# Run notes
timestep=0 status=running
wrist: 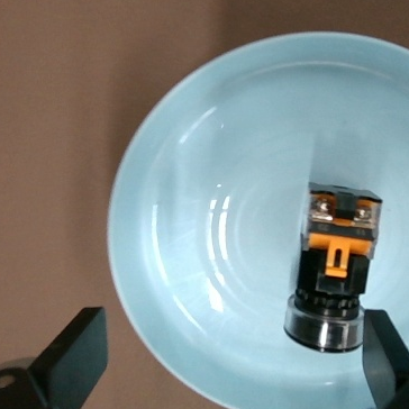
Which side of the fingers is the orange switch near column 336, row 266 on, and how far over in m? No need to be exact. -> right by 0.04
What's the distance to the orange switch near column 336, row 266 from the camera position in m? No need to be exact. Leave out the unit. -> 0.17
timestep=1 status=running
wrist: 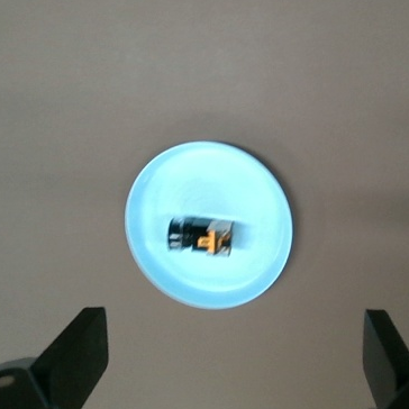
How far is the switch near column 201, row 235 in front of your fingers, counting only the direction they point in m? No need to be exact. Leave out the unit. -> 0.29
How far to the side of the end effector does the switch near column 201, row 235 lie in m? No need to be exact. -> left by 0.05
